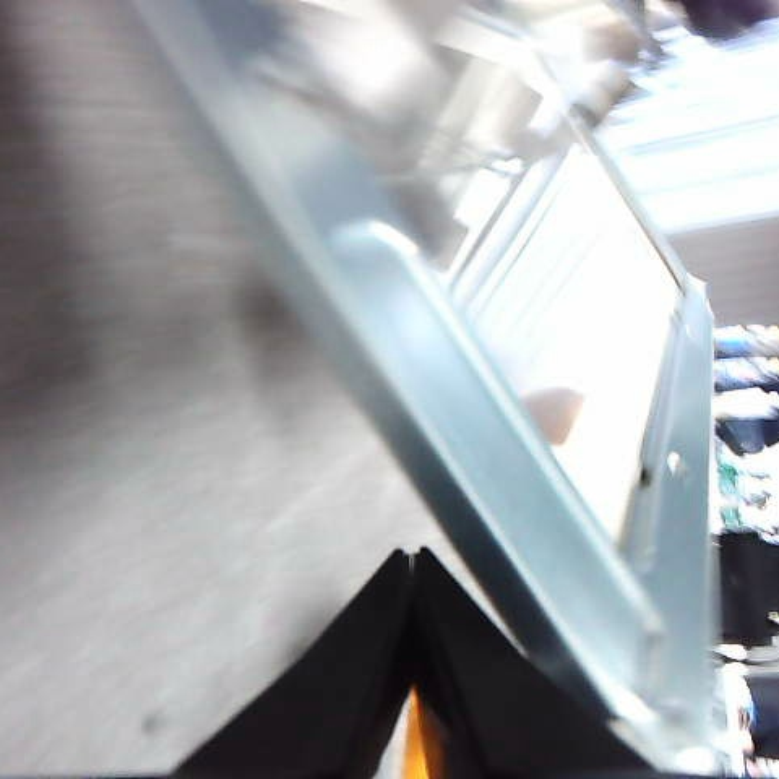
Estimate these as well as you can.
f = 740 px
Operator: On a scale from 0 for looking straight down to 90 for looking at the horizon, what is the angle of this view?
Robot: 64 degrees
